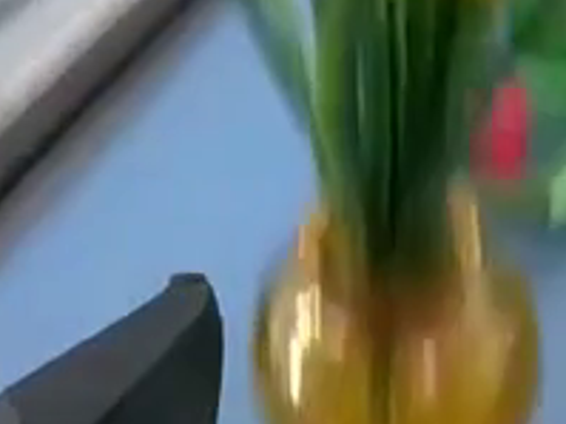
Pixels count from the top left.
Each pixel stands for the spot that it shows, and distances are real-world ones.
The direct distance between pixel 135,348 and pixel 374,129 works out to 1.8 inches.
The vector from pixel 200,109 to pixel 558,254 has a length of 5.9 inches.
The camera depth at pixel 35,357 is 12.1 inches.
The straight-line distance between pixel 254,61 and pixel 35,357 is 5.8 inches.
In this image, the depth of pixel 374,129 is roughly 4.7 inches.
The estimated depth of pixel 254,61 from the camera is 15.0 inches.
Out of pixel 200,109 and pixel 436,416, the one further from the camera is pixel 200,109.
